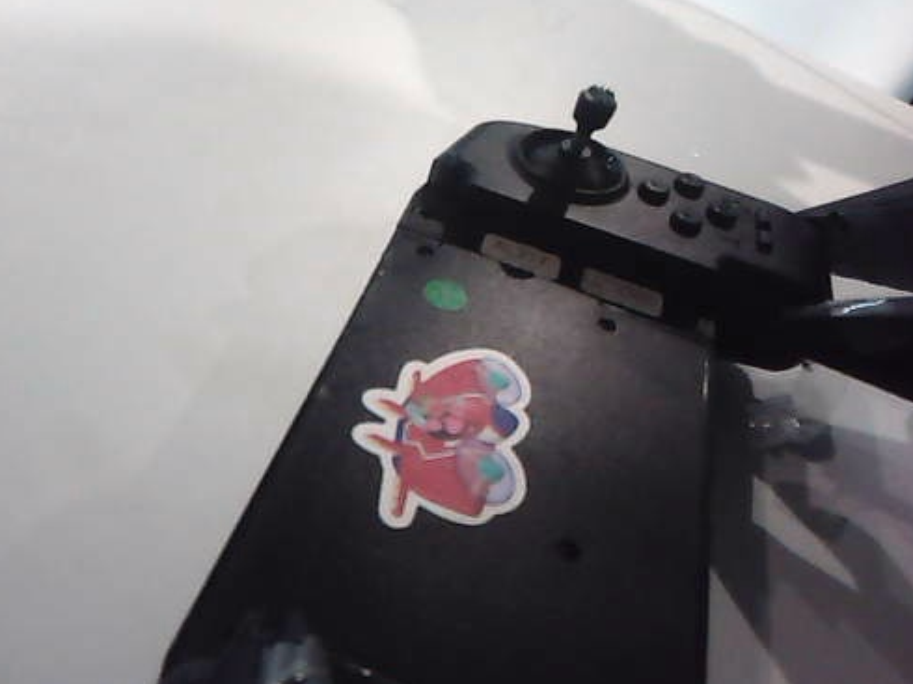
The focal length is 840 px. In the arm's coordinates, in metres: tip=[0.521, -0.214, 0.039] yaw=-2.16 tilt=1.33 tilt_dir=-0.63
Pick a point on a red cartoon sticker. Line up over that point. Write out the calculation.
Red cartoon sticker: pixel (448, 435)
Going straight down, the gripper lands: below the picture
Offset right in the picture ≈ 0.033 m
Offset up in the picture ≈ 0.062 m
Picture right, in the arm's axes = (cos(yaw), sin(yaw)) = (cos(-2.16), sin(-2.16)) = (-0.556, -0.831)
Picture up, in the arm's axes = (-sin(yaw), cos(yaw)) = (0.831, -0.556)
Move = offset right × picture right + offset up × picture up = 0.033 × (-0.556, -0.831) + 0.062 × (0.831, -0.556) = (0.033, -0.062) m
New position = tip + move = (0.521, -0.214) + (0.033, -0.062) = (0.554, -0.276) m
Distance to move = √(0.033² + (-0.062)²) = 0.070 m
Lined up to begin with (within 0.02 m)? 0.070 ≥ 0.02, so no
